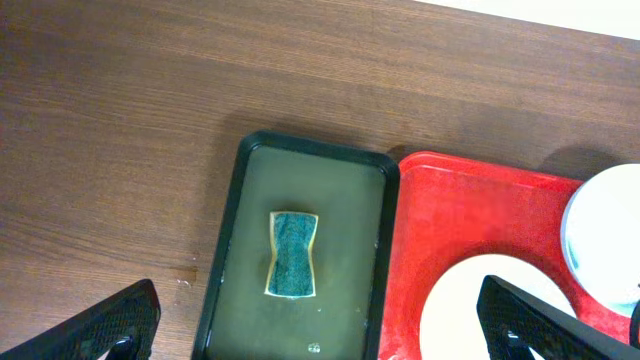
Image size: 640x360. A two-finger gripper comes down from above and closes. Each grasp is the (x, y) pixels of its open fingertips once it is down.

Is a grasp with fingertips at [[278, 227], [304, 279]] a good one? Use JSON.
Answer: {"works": false, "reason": "too_narrow"}

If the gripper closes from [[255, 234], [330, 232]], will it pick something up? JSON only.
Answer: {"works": true}

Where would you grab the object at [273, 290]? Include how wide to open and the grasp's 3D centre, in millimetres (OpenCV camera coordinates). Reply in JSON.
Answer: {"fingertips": [[262, 252], [319, 254]], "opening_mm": 66, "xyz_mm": [-35, 84, 377]}

